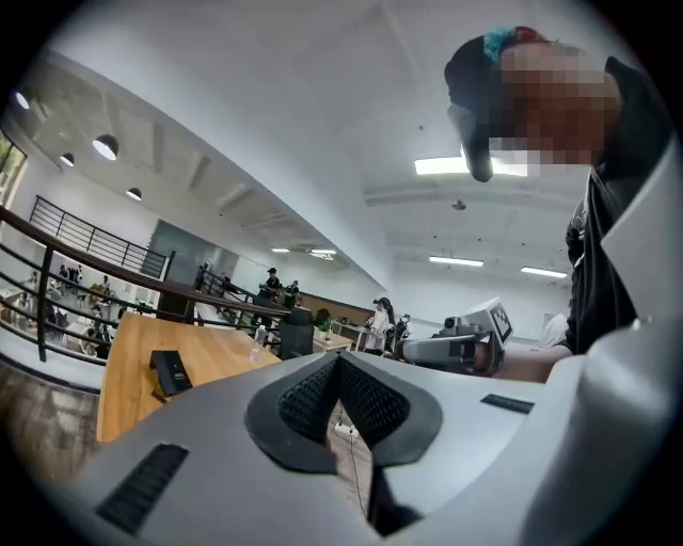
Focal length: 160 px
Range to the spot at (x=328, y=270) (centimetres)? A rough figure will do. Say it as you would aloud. five hundred sixty-four centimetres
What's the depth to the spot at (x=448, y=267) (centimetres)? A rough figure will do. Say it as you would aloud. three hundred seventy-eight centimetres
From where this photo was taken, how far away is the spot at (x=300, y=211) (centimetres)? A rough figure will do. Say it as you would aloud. one hundred sixty-three centimetres
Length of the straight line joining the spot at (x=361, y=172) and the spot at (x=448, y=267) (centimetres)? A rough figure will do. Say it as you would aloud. three hundred twenty-nine centimetres
